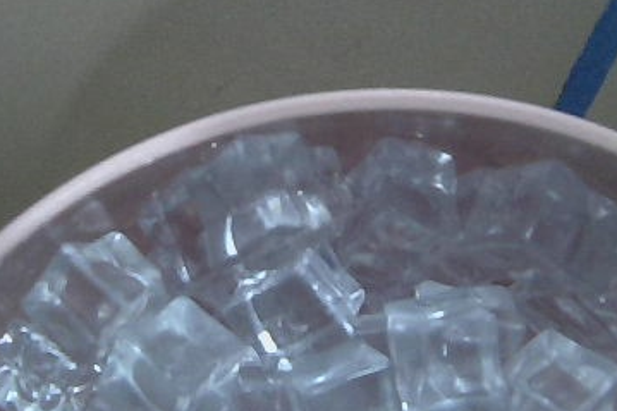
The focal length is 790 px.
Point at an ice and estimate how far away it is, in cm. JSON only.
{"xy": [445, 355], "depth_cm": 17.7}
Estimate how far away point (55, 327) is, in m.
0.18
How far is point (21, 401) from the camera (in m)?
0.18
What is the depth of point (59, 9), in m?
0.23
